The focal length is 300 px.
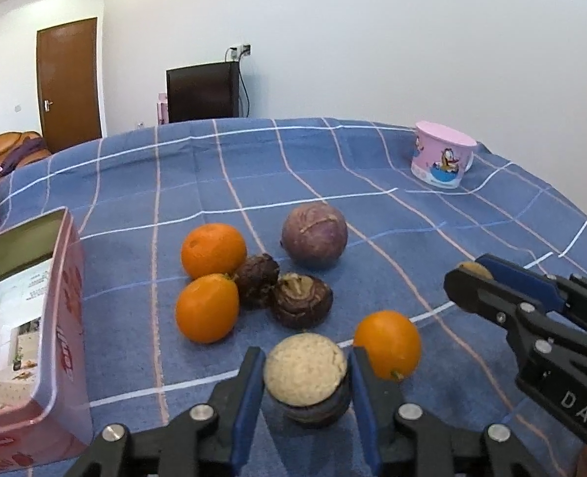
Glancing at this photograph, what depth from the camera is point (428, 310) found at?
18.6cm

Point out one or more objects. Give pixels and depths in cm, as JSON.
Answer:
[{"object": "bench", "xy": [413, 180], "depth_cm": 42.1}, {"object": "cut taro chunk", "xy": [306, 376], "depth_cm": 10.1}, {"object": "pink tin", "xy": [65, 317], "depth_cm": 13.0}, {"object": "orange", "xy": [387, 344], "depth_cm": 12.9}]

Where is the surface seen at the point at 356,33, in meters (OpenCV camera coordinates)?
(0.250, -0.890, 1.050)

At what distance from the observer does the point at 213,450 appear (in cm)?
6.1

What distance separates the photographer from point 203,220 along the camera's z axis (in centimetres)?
27.7

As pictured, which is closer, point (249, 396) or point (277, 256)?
point (249, 396)

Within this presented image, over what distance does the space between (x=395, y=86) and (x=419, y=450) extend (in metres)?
1.250

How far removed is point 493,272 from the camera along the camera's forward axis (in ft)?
0.458

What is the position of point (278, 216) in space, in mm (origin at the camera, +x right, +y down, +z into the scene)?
(-15, -21, 290)

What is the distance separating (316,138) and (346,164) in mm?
59

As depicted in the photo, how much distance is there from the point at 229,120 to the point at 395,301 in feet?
1.179

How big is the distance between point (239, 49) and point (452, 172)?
1.579 m

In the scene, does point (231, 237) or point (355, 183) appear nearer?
point (231, 237)

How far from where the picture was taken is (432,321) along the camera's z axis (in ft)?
0.582

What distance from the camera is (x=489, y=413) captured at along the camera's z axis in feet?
0.383

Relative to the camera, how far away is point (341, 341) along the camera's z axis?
164 mm

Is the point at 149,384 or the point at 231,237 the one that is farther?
the point at 231,237

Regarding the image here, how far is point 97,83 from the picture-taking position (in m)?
3.027
